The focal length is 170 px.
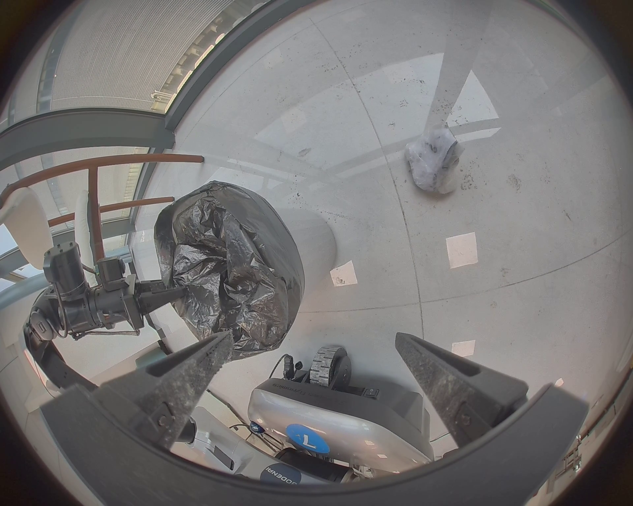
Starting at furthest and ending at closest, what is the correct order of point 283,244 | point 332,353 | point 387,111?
point 332,353 > point 387,111 > point 283,244

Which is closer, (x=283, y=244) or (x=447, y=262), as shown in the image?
(x=283, y=244)

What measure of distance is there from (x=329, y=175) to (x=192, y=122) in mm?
709

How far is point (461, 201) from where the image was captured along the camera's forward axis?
0.26 meters

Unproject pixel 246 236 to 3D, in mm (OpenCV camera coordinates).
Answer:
(-67, -16, 159)

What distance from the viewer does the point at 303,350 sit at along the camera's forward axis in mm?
529

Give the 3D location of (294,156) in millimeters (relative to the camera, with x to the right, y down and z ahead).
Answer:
(-51, -234, 381)

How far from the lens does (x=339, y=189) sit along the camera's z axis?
0.36 meters

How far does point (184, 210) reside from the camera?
0.20 meters

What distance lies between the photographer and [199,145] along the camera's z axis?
52.8 centimetres

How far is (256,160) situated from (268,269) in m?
0.40

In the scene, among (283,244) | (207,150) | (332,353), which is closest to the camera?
(283,244)

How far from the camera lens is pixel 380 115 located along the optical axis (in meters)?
0.28

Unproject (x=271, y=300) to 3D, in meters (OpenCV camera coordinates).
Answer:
(-0.044, 0.047, 0.167)

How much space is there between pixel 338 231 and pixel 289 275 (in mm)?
228

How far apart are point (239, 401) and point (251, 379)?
61.9 centimetres

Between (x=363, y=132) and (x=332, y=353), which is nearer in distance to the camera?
(x=363, y=132)

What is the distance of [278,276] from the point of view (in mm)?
167

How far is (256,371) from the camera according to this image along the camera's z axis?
2.373 ft

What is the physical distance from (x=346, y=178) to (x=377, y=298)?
27.7cm

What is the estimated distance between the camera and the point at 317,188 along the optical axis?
14.84 inches

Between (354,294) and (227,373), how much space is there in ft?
3.63
